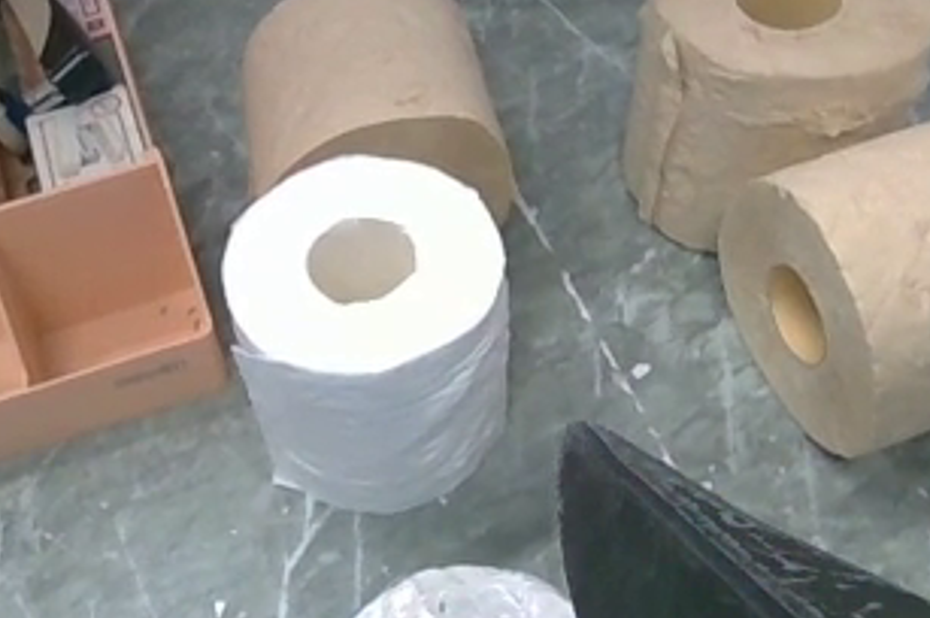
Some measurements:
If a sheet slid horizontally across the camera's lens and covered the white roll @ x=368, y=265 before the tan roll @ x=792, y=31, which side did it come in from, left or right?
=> left
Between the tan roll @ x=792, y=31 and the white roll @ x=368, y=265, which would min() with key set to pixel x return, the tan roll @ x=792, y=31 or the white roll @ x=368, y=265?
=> the white roll
